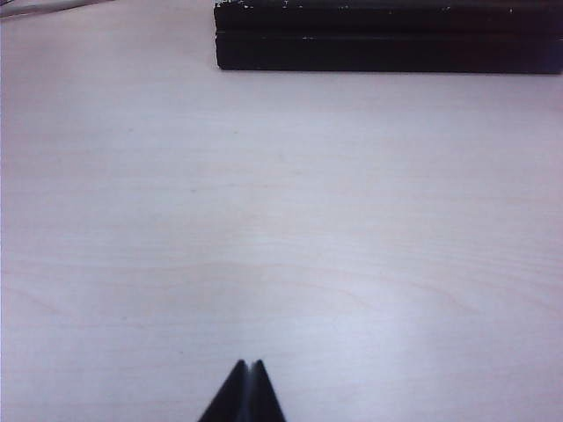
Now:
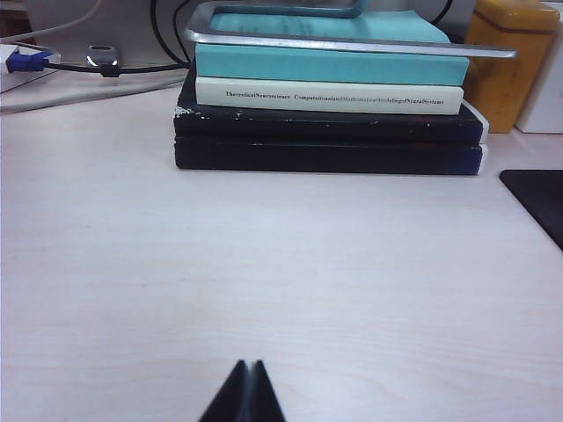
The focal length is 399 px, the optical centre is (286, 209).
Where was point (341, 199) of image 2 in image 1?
[403, 101]
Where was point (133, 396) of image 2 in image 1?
[189, 298]
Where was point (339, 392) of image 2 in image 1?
[404, 302]
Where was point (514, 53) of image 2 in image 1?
out of view
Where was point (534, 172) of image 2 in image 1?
out of view
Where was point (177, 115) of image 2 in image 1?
[217, 4]
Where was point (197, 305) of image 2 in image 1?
[249, 211]
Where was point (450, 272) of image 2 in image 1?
[531, 181]
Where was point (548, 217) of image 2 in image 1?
out of view
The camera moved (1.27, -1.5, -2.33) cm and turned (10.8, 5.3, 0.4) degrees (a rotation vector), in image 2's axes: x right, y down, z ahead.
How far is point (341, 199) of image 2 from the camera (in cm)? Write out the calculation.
Same point in image 1: (403, 101)
Lens distortion: small
Without the rotation = (403, 101) rotated by (-10.8, -5.3, -0.4) degrees = (360, 180)
Parallax in x = 360 - 341 = 19 px
Pixels from centre = 360 - 286 = 74 px
Depth = (focal length × move right - pixels from centre × move ahead) / parallax = (399 × 1.27 - 74 × (-2.33)) / 19 = (506.73 - (-172.42)) / 19 = 679.15 / 19 = 35.7 cm
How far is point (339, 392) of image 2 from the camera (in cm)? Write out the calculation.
Same point in image 1: (404, 302)
Lens distortion: small
Without the rotation = (404, 302) rotated by (-10.8, -5.3, -0.4) degrees = (372, 382)
Parallax in x = 372 - 339 = 33 px
Pixels from centre = 372 - 286 = 86 px
Depth = (focal length × move right - pixels from centre × move ahead) / parallax = (399 × 1.27 - 86 × (-2.33)) / 33 = (506.73 - (-200.38)) / 33 = 707.11 / 33 = 21.4 cm
